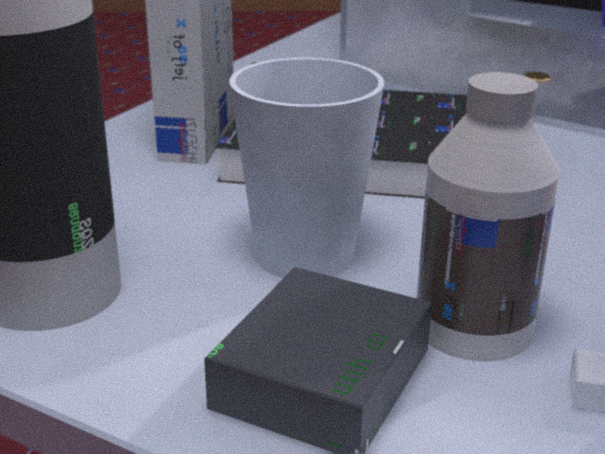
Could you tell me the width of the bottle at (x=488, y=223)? 5.7 centimeters
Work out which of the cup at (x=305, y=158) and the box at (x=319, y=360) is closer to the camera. the box
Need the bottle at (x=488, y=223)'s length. 13.6 centimeters
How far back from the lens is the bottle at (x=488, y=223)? 37.8 centimeters
